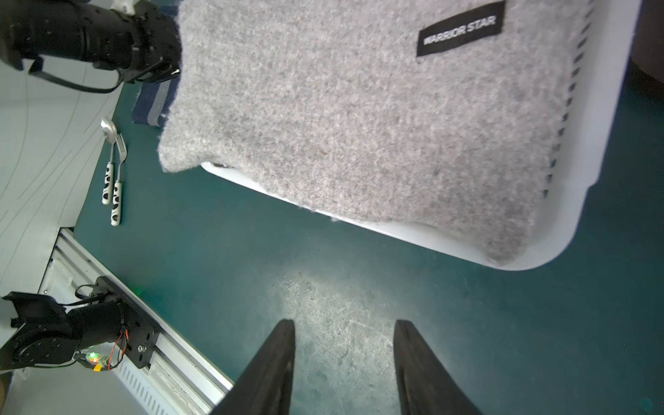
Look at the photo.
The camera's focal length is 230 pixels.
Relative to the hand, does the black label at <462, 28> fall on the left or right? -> right
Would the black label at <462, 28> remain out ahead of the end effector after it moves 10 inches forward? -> no
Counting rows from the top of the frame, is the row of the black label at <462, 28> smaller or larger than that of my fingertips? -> smaller
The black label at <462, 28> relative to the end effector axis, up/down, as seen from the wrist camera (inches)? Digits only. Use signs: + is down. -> -4.5
